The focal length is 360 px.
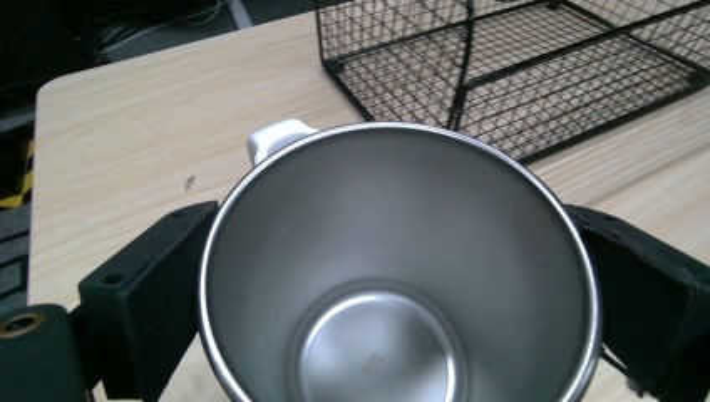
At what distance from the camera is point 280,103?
34.1cm

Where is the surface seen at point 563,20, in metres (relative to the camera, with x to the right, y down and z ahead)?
(0.248, -0.215, 0.430)

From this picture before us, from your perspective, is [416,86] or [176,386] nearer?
[176,386]

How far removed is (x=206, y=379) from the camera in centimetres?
19.4

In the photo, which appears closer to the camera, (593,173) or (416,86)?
(593,173)

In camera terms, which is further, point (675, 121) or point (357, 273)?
point (675, 121)

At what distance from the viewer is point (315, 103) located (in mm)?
340

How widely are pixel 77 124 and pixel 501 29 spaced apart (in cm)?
45.2

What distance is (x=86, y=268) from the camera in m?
0.237

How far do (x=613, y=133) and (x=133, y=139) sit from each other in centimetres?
41.5

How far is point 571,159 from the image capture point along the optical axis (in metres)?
0.288

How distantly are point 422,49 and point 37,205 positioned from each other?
374 millimetres

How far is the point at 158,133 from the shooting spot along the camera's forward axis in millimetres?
320

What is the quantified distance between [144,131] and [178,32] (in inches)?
66.20

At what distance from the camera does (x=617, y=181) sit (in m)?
0.274

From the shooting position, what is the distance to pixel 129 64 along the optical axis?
0.392 metres

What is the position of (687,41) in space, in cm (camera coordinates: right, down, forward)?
(36.2, -17.5, 39.5)

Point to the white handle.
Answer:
(277,138)
